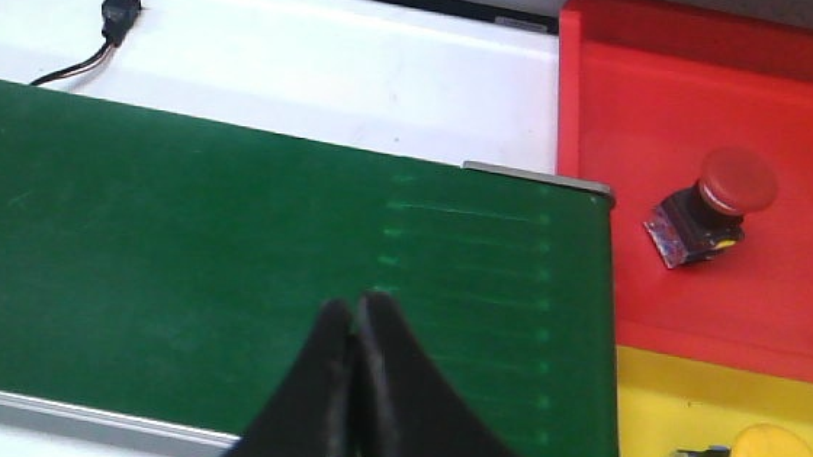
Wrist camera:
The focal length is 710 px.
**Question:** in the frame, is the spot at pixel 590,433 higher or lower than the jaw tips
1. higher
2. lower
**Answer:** 2. lower

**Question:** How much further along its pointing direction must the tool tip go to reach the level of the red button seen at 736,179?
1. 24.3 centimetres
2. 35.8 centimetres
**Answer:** 1. 24.3 centimetres

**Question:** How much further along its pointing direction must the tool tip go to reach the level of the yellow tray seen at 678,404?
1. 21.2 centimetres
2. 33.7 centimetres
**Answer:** 1. 21.2 centimetres

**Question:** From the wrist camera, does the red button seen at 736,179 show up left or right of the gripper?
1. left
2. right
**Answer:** 2. right

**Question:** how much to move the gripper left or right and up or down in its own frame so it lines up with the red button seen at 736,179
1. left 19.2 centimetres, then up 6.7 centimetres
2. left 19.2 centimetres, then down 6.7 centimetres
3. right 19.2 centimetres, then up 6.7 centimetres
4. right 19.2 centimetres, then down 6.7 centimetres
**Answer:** 4. right 19.2 centimetres, then down 6.7 centimetres

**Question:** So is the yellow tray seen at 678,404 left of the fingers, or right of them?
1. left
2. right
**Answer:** 2. right

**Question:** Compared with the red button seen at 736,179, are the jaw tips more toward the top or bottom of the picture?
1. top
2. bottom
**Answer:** 2. bottom

